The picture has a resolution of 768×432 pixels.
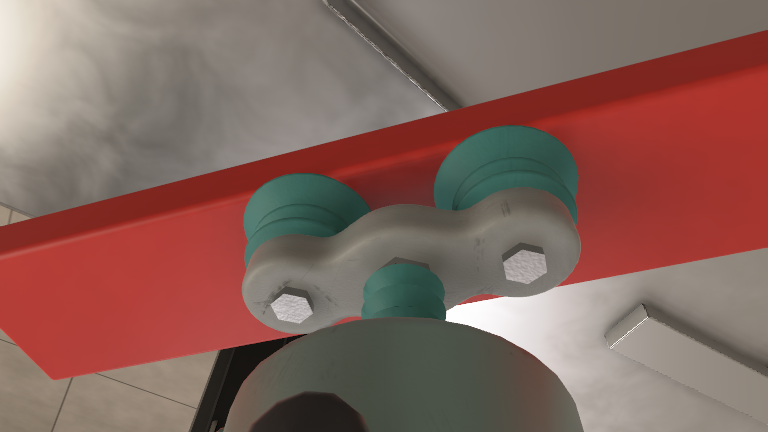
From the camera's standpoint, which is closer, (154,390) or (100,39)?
(100,39)

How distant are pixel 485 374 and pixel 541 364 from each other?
1.2 centimetres

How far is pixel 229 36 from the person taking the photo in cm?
37.0

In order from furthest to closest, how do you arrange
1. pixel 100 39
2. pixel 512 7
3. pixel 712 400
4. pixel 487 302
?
pixel 712 400, pixel 487 302, pixel 100 39, pixel 512 7

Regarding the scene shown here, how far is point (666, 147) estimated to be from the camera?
119mm

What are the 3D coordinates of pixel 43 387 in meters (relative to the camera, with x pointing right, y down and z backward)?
(-1.241, 0.625, -1.999)

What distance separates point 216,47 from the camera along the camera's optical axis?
0.375 meters

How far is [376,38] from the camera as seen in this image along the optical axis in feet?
1.142

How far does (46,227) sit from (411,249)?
106mm

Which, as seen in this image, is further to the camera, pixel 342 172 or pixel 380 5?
pixel 380 5

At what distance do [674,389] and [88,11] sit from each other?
2.022ft

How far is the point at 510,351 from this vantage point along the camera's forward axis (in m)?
0.068

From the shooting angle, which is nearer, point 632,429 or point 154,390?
point 632,429

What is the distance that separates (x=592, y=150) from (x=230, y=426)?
0.302ft

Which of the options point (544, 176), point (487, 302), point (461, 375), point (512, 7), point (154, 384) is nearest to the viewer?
point (461, 375)

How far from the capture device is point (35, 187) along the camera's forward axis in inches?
17.65

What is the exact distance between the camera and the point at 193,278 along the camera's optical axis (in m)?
0.146

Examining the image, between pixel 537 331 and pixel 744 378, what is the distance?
0.201 m

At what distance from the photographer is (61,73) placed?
1.280 ft

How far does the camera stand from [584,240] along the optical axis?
135mm

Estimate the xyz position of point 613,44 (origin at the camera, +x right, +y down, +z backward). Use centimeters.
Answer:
(15.0, -11.2, -35.9)

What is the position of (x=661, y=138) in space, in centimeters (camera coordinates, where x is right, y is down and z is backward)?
(6.0, -1.7, -11.8)

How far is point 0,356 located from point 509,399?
7.652ft
